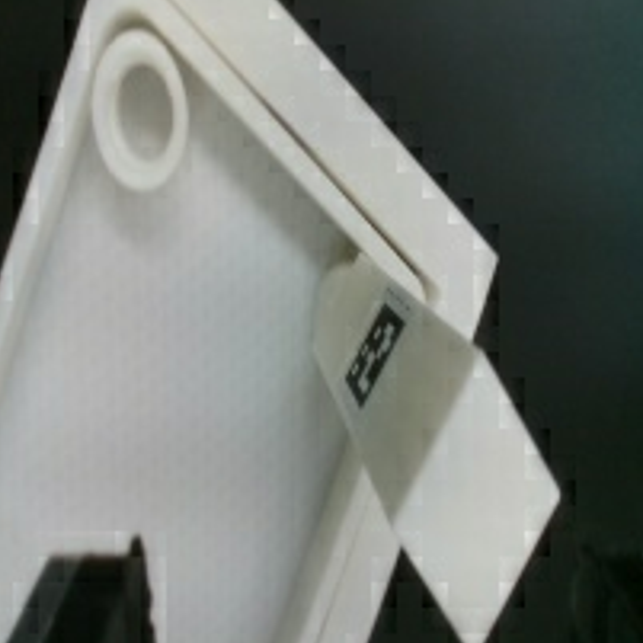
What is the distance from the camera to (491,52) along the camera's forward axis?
0.243m

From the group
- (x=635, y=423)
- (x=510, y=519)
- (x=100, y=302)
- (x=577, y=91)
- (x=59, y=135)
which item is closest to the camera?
(x=510, y=519)

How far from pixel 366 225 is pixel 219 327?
72 mm

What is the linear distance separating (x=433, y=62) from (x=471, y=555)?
0.509 ft

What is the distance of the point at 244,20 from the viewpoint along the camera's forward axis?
0.634 ft

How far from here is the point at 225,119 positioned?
0.218 m

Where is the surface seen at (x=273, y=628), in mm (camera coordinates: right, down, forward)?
(-24, 85, 250)

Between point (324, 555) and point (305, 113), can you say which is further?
point (324, 555)

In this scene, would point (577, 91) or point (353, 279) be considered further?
point (577, 91)

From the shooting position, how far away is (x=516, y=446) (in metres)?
0.119

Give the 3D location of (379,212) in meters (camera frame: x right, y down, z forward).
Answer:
(0.024, -0.026, 0.213)

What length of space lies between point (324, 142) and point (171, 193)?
68 millimetres

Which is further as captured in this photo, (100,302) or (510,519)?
(100,302)

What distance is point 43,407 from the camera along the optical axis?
21.7cm

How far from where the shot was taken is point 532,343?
265mm

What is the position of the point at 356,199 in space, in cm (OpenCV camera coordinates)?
(1.5, -2.9, 21.1)

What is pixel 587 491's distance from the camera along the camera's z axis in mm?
282

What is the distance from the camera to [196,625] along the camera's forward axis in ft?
0.795

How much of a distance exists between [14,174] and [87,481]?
78 millimetres

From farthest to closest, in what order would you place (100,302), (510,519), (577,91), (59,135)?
(577,91), (100,302), (59,135), (510,519)

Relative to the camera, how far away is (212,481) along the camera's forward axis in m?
0.236

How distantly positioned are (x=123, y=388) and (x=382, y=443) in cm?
13.7

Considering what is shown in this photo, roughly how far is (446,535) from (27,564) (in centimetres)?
19.3
